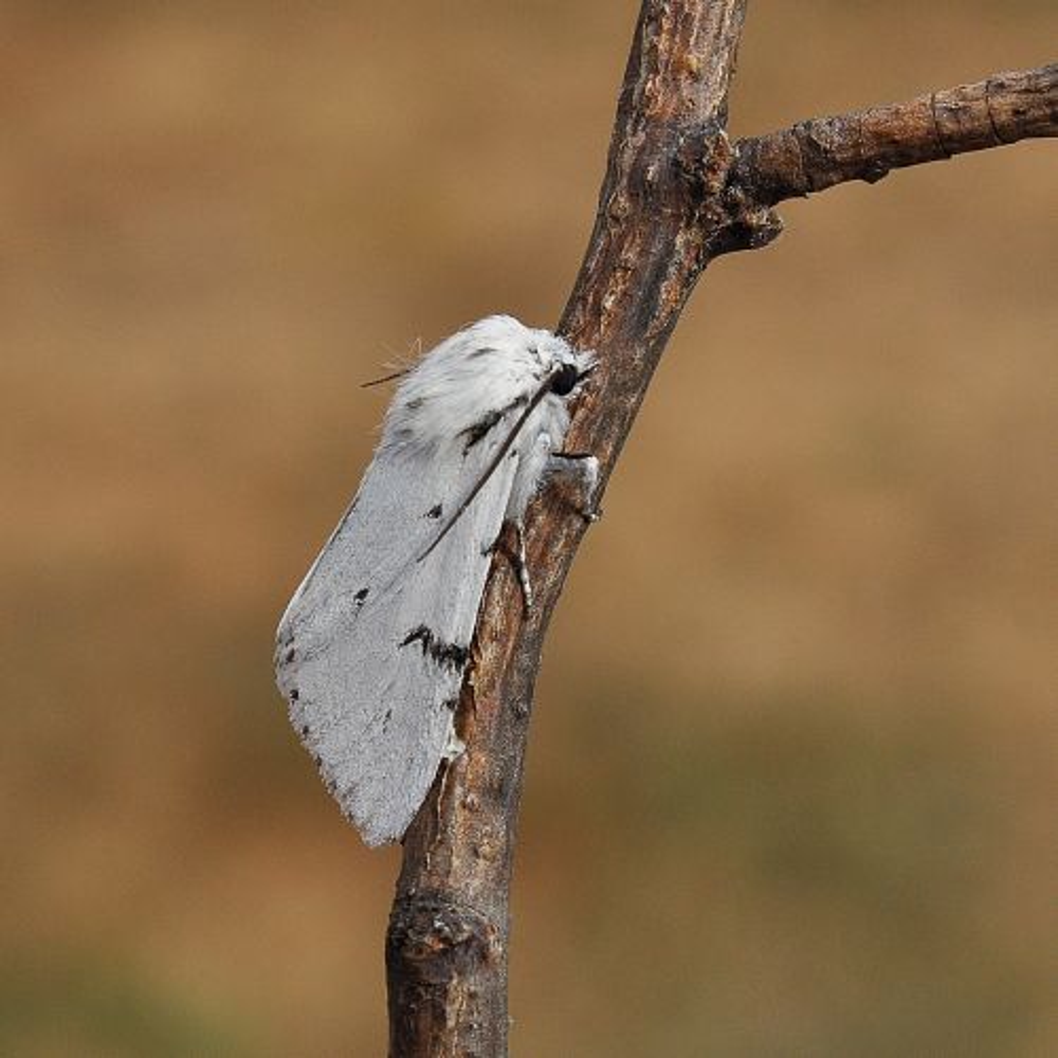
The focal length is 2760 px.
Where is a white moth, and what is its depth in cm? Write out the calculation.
Pixel: (424, 566)
Edge pixels: (335, 794), (521, 324)
Apparent span = √((521 − 335)² + (794 − 324)²) = 505 px
Actual span ≈ 2.0 cm
Distance from the camera = focal length × actual span / apparent span = 2760 × 2.0 / 505 = 10.9 cm
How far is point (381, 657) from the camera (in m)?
0.11
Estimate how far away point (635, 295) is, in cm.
10.6
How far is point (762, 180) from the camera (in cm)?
10.6
